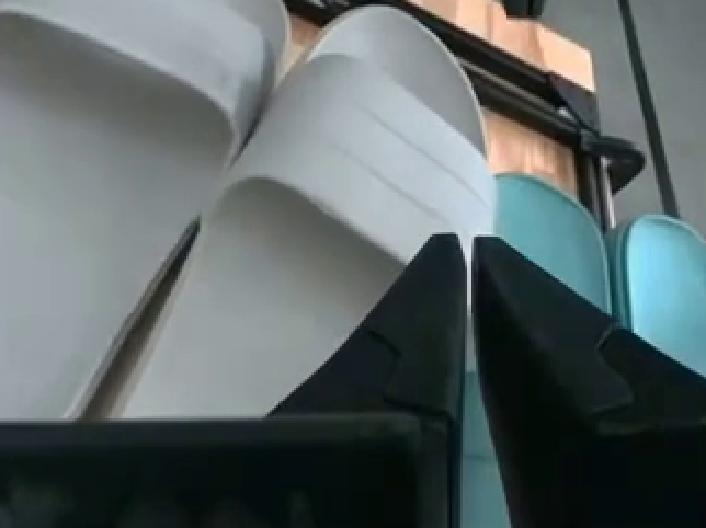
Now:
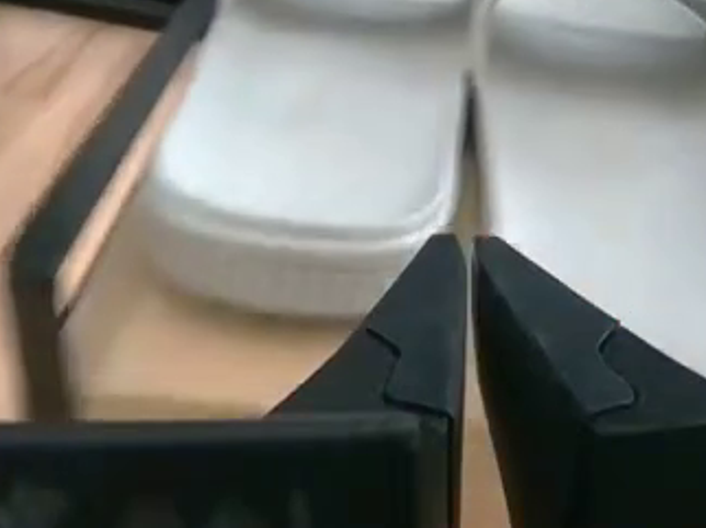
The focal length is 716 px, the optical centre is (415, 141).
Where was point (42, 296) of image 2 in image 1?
out of view
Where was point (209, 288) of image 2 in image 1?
out of view
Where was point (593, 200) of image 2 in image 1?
hidden
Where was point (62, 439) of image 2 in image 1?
on the gripper
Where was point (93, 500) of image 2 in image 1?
on the gripper
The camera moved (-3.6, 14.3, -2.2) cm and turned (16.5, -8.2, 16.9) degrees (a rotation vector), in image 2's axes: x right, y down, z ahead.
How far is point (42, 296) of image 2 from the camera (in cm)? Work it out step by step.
In image 1: out of view, so can't triangulate
Estimated depth ~ 13.2 cm
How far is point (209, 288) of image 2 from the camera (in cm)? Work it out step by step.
In image 1: out of view, so can't triangulate
Estimated depth ~ 16.0 cm
